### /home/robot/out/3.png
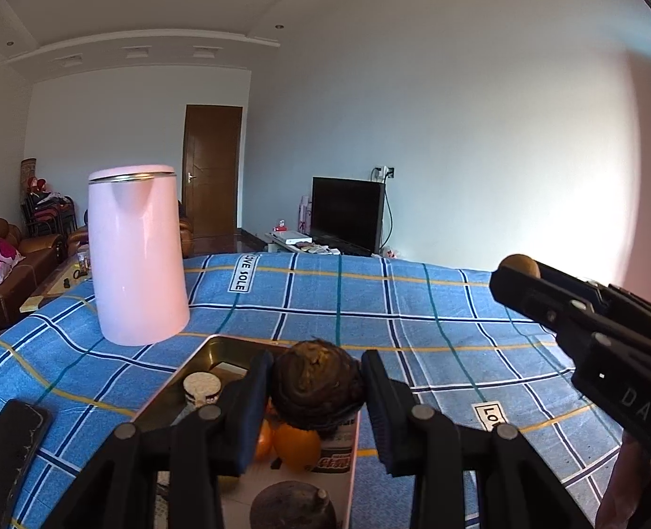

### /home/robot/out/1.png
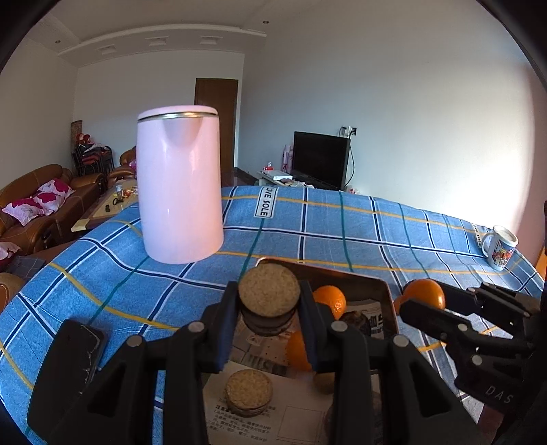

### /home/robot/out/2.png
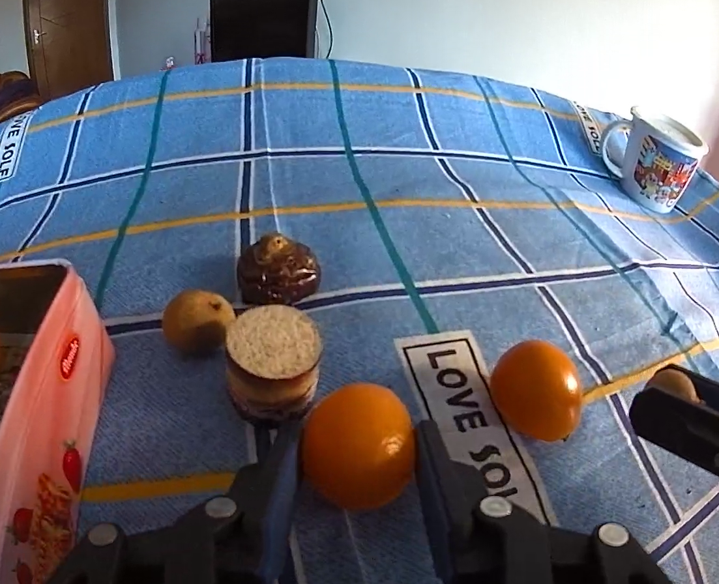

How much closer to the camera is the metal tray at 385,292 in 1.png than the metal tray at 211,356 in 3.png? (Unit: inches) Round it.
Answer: 3 inches
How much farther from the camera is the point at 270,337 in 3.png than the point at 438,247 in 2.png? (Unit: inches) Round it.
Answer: 5 inches
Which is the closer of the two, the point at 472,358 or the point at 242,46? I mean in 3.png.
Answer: the point at 472,358
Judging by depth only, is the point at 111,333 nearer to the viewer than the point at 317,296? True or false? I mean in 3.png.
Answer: true
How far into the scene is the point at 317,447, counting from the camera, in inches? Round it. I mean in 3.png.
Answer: 7 inches
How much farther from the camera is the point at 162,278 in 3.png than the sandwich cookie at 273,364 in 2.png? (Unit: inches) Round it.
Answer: 7 inches
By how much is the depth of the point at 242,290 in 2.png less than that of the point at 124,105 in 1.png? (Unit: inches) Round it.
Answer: 97 inches
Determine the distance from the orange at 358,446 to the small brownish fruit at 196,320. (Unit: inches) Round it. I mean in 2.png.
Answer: 3 inches
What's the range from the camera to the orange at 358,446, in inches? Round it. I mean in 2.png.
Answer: 4 inches
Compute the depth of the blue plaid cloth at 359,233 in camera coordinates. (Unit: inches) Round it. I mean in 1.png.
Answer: 15 inches
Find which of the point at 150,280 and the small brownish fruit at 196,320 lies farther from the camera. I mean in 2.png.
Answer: the point at 150,280
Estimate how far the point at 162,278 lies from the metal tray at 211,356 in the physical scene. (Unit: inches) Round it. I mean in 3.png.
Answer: 5 inches
